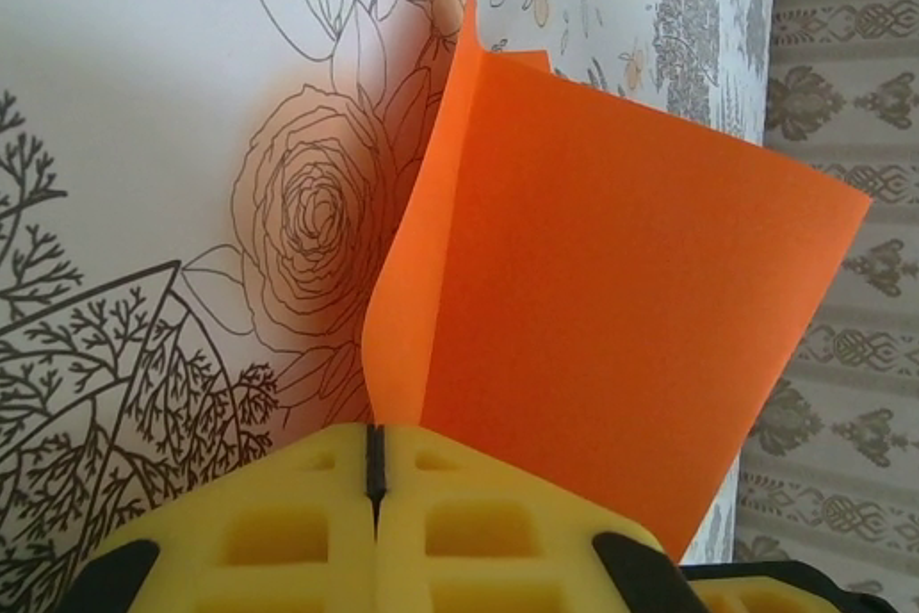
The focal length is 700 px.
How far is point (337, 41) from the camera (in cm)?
10.9
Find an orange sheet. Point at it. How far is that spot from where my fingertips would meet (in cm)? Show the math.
Where the fingertips would meet: at (375, 458), depth ~ 9.4 cm
Orange sheet: at (608, 275), depth ~ 11.0 cm
Ahead = object depth - fingertip depth = 11.0 - 9.4 = 1.6 cm
Right of the fingertips ~ 3.7 cm
Down from the fingertips ~ -2.3 cm
Distance = sqrt(ahead**2 + right**2 + down**2) = sqrt(1.6**2 + 3.7**2 + (-2.3)**2) = 4.6 cm
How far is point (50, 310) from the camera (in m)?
0.072
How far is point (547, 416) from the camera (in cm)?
11.4
